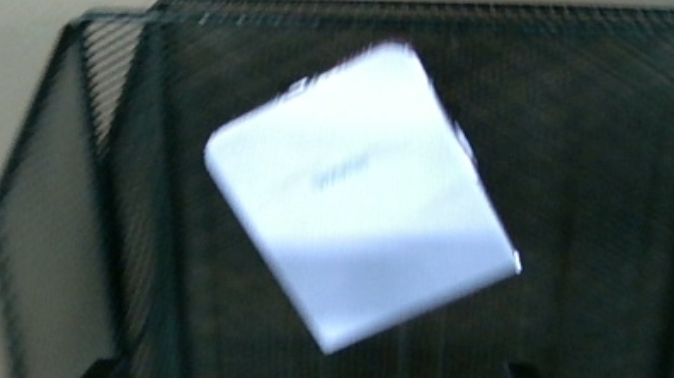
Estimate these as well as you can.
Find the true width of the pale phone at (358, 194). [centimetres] roughly 8 centimetres
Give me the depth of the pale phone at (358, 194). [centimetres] roughly 21 centimetres
